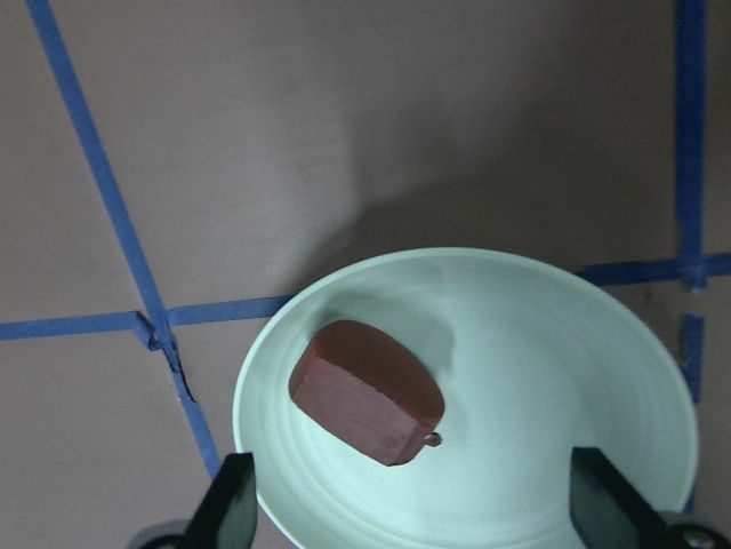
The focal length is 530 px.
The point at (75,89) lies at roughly 21.9 cm from the camera.
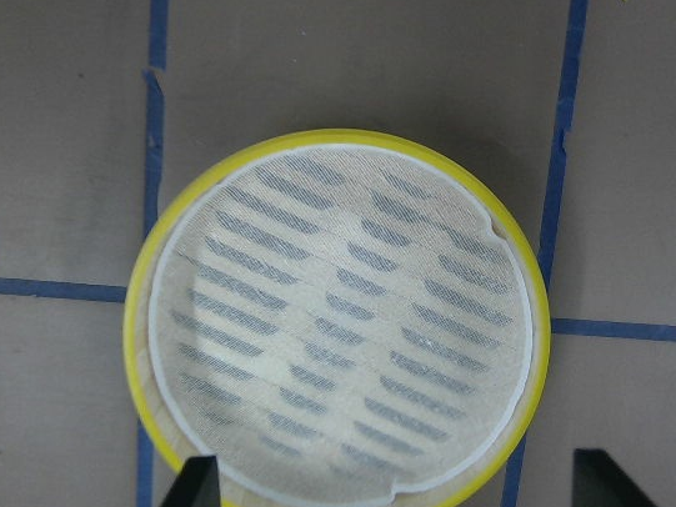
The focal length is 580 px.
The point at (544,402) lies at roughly 37.1 cm from the camera.
